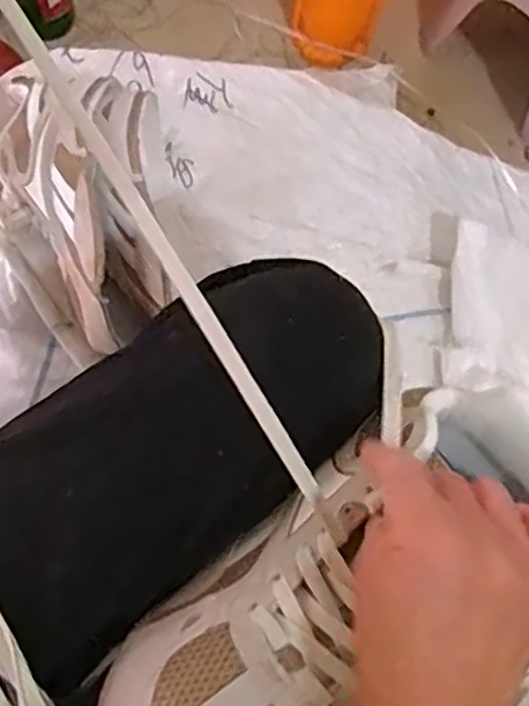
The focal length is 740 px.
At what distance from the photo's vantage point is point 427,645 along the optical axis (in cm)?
27.6

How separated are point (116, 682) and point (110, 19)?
2.623 feet

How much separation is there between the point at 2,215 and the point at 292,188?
28.2 cm

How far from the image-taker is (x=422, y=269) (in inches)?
30.65

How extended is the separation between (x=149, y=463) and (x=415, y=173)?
0.55 m

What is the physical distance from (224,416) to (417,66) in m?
0.72

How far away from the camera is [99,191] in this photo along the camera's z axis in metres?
0.59

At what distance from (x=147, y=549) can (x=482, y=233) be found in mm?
515

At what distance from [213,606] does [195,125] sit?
534mm

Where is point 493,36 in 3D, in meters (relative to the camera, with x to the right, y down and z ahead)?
(0.269, -0.378, 0.872)

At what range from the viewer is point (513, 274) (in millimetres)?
760

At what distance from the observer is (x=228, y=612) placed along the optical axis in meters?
0.35

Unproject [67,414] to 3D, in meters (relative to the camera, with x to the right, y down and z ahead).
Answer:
(-0.098, 0.028, 0.359)

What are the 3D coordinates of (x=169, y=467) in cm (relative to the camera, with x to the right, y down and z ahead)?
(-4.7, 5.3, 35.7)

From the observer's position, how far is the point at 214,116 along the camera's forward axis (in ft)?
2.46

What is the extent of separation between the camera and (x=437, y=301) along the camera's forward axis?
76.9 cm

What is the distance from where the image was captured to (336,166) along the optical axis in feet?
2.49

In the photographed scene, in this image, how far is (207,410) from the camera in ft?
1.16
